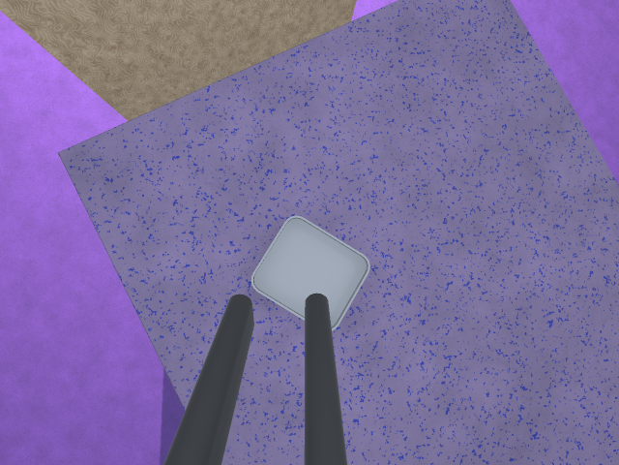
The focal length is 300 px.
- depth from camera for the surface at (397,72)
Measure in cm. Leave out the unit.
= 38.6
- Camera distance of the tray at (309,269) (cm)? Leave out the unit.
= 35.2
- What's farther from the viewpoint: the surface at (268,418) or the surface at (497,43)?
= surface at (497,43)
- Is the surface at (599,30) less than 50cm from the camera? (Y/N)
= N
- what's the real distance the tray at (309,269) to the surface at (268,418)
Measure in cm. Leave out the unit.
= 17.4
